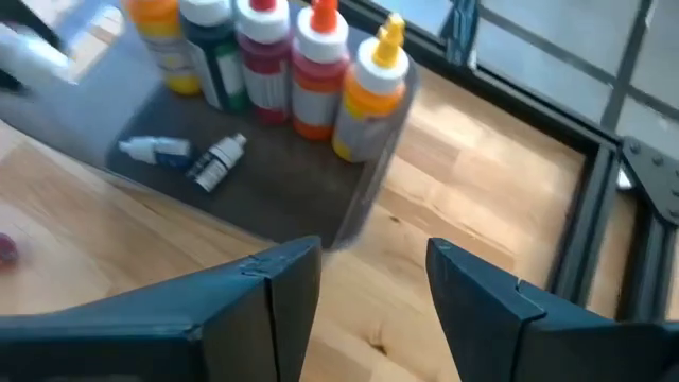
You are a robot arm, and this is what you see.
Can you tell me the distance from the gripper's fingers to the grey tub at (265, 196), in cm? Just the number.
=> 15.6
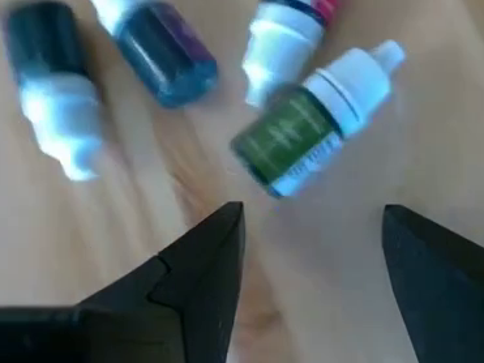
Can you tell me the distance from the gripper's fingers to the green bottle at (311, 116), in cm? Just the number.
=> 3.0
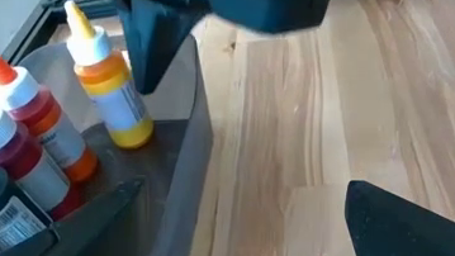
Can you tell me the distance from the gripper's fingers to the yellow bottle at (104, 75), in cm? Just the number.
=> 19.2
